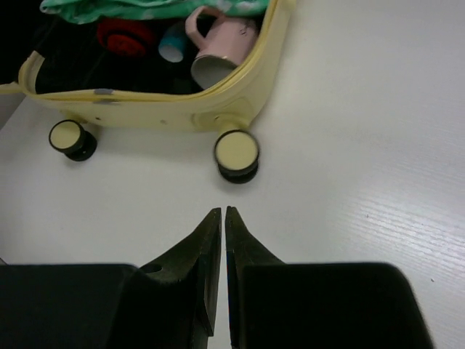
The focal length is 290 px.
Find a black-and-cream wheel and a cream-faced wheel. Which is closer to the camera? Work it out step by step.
Black-and-cream wheel: at (68, 138), depth ≈ 43.0 cm
Cream-faced wheel: at (236, 154), depth ≈ 32.7 cm
Comparison: 32.7 < 43.0
Answer: cream-faced wheel
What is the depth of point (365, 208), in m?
0.306
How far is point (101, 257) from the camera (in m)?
0.389
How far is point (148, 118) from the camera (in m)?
0.390
